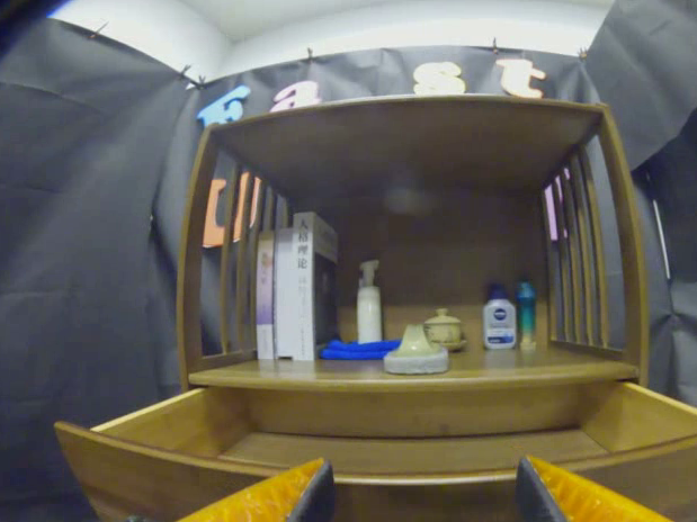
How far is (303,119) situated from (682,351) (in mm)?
1006

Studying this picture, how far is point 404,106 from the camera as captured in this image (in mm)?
416

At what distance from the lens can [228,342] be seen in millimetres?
502

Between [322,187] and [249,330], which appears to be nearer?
[249,330]

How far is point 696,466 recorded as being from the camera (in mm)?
93

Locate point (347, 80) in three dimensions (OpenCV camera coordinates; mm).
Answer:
(-55, -822, 1261)

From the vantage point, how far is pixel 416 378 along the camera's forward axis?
346mm

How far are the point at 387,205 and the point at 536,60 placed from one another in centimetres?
111.1

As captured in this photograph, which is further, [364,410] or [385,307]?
[385,307]

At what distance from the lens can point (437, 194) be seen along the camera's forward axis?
0.711 m

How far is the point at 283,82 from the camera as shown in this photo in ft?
4.420

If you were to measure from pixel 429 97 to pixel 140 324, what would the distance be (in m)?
1.195

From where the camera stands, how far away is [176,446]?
1.027 ft

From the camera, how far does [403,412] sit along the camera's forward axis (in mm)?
432

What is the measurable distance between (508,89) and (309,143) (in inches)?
38.53

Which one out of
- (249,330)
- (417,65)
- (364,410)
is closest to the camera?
(364,410)

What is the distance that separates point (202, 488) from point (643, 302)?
429 mm

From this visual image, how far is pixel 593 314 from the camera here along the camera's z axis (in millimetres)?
415

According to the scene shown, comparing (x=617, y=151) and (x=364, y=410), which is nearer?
(x=617, y=151)

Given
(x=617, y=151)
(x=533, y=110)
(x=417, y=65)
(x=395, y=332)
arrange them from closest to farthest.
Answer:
(x=617, y=151), (x=533, y=110), (x=395, y=332), (x=417, y=65)

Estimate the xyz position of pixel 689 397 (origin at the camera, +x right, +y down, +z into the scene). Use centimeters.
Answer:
(81.0, 34.8, 51.6)

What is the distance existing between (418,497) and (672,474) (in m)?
0.144

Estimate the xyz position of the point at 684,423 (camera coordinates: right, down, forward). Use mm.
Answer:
(268, 143, 168)
